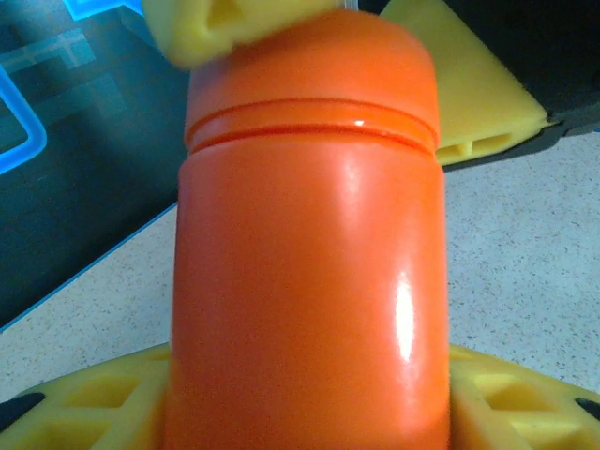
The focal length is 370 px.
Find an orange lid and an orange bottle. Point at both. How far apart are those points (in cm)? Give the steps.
Orange lid: pixel (351, 60), depth ≈ 5.4 cm
Orange bottle: pixel (309, 342), depth ≈ 5.1 cm
Gap in the image plane ≈ 4.1 cm
Depth gap = 5.4 - 5.1 = 0.3 cm
Total distance = √(gap in the image plane² + depth gap²) = √(4.1² + 0.3²) = 4.1 cm
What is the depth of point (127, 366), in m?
0.072
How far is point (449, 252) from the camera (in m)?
0.386
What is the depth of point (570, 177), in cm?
43.8
